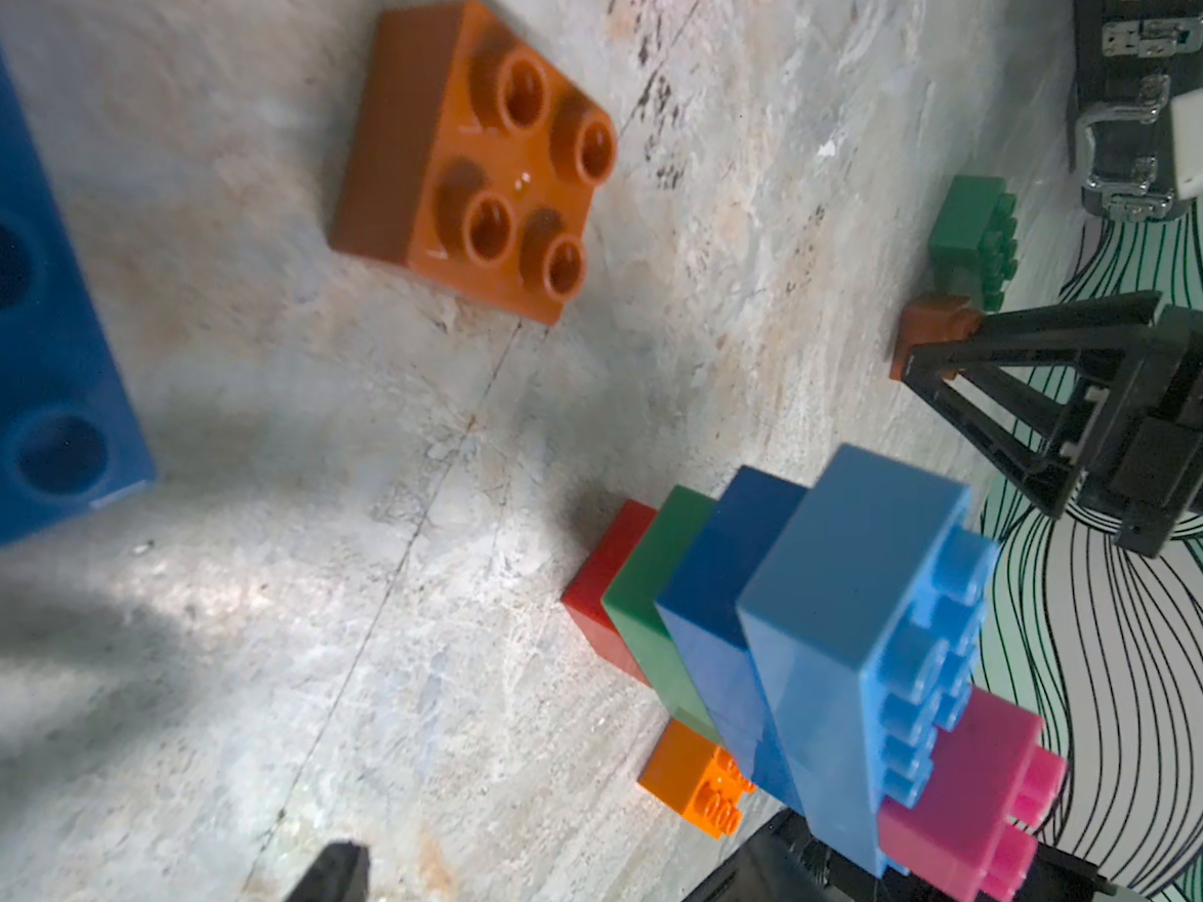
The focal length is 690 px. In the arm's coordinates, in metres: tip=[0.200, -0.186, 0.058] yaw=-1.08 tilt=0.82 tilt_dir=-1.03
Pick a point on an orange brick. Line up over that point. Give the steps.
Orange brick: at (486, 149)
Going straight down, the gripper lands at: (342, 680)
Error right in the picture ≈ 0.022 m
Error up in the picture ≈ 0.085 m
Picture right, in the arm's axes = (cos(yaw), sin(yaw)) = (cos(-1.08), sin(-1.08)) = (0.471, -0.882)
Picture up, in the arm's axes = (-sin(yaw), cos(yaw)) = (0.882, 0.471)
Move = error right × picture right + error up × picture up = 0.022 × (0.471, -0.882) + 0.085 × (0.882, 0.471) = (0.085, 0.021) m
New position = tip + move = (0.200, -0.186) + (0.085, 0.021) = (0.285, -0.165) m
Distance to move = √(0.085² + 0.021²) = 0.088 m
Lined up already (within 0.02 m)? 0.088 ≥ 0.02, so no
